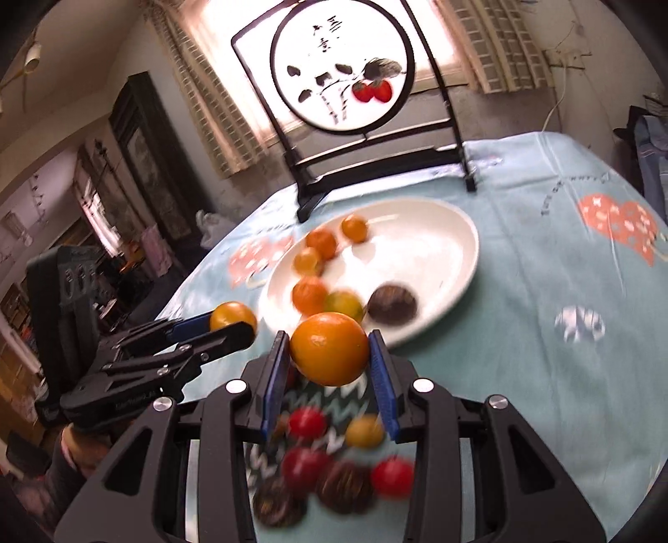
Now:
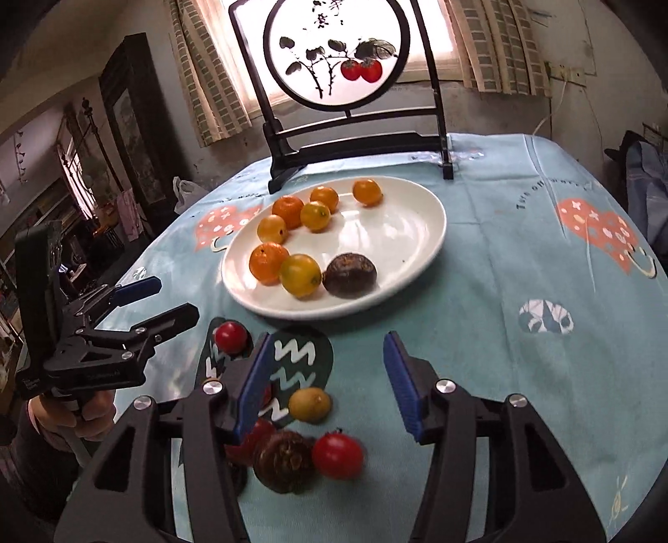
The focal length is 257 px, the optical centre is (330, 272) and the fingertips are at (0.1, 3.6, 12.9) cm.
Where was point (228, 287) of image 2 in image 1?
[271, 324]
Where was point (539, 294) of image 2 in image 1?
[572, 300]
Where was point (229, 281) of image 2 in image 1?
[271, 318]
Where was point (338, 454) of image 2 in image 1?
[394, 475]
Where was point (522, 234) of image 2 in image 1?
[549, 240]
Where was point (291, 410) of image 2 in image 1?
[348, 438]
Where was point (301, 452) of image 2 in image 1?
[361, 478]
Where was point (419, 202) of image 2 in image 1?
[449, 221]
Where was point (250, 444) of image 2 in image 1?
[312, 475]
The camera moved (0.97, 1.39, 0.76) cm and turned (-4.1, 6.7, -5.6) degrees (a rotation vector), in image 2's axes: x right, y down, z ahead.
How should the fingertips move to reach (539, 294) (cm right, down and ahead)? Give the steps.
Same point in image 1: (572, 300)
Lens distortion: too large to triangulate
Depth ≈ 15.6 cm
Right of the camera ≈ 16.8 cm
Down from the camera ≈ 1.7 cm
Offset = (right, down, depth) - fingertips = (16.8, 1.7, 15.6) - (0.1, 3.6, 12.9) = (16.7, -1.9, 2.7) cm
Is that point where the fingertips would close? no
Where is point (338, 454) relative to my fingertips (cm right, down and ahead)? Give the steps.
Same point in image 1: (394, 475)
Lens distortion: too large to triangulate
Depth ≈ 11.6 cm
Right of the camera ≈ 0.4 cm
Down from the camera ≈ 10.0 cm
Offset = (right, down, depth) - fingertips = (0.4, 10.0, 11.6) - (0.1, 3.6, 12.9) = (0.3, 6.4, -1.3) cm
Is that point where the fingertips would close? no
